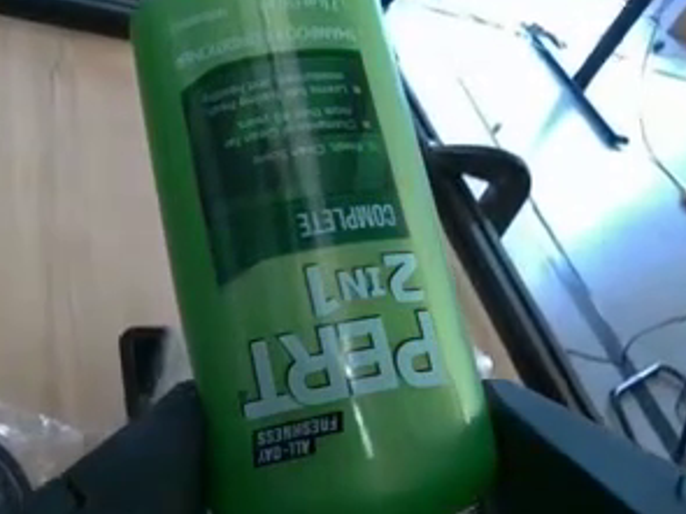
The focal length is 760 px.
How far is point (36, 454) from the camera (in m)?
0.28
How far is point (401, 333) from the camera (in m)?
0.09
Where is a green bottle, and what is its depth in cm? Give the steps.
Position in the image: (329, 345)
Endpoints: (188, 351), (457, 306)
Apparent size = √((457 − 188)² + (351 − 306)²) = 273 px
Real size ≈ 3.5 cm
Distance = focal length × real size ÷ apparent size = 760 × 3.5 ÷ 273 = 9.7 cm
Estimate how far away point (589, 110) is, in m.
3.02
